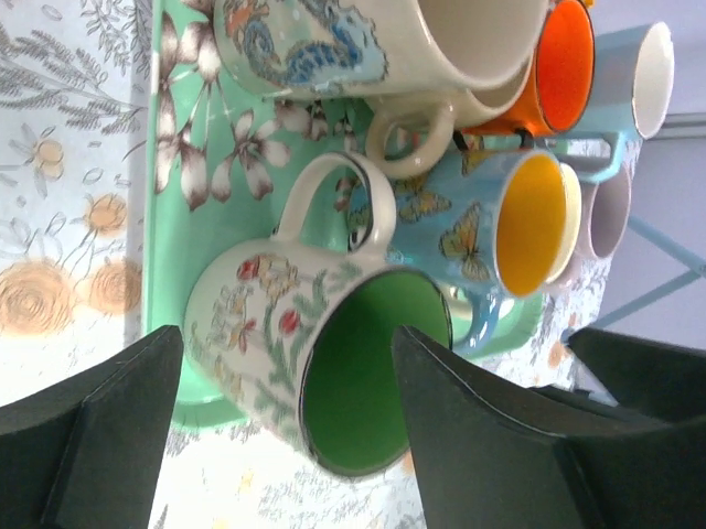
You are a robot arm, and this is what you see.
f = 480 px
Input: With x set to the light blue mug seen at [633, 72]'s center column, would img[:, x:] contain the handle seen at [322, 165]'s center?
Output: no
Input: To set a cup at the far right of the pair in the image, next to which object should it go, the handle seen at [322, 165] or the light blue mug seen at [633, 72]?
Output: the light blue mug
